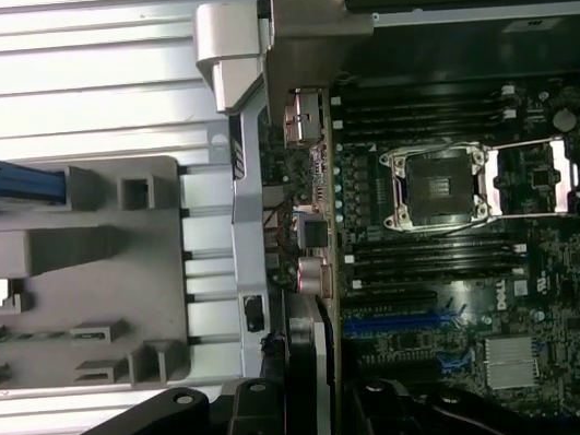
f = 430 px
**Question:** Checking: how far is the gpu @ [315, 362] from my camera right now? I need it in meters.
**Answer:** 0.126 m

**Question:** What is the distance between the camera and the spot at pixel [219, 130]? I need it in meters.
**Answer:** 0.400 m

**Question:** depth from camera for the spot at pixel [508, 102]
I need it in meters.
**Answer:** 0.365 m

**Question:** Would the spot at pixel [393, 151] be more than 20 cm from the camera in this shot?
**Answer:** yes

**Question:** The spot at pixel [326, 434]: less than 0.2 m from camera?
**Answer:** yes

